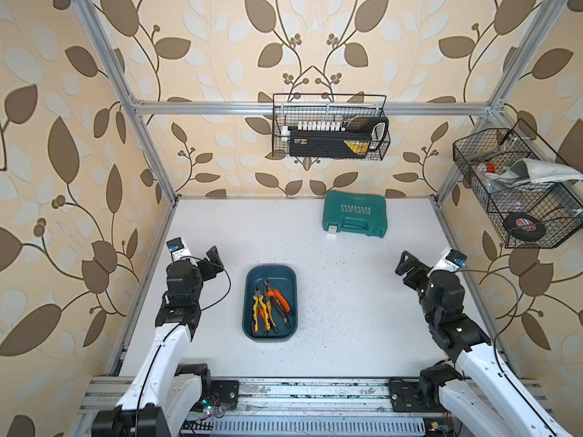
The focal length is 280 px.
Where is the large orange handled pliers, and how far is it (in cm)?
(277, 298), 91.5 cm
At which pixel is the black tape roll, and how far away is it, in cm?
(524, 227), 73.4 cm
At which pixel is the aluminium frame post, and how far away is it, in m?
(548, 10), 0.722 m
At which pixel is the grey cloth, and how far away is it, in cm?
(525, 171), 65.0 cm
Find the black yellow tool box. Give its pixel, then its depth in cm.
(354, 142), 85.3 cm
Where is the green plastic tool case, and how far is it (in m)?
(343, 211), 1.122 m
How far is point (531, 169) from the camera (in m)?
0.65
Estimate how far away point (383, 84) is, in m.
0.89
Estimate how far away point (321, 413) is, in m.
0.73
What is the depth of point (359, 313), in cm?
90.7
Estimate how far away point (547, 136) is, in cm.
75.4
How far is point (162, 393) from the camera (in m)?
0.45
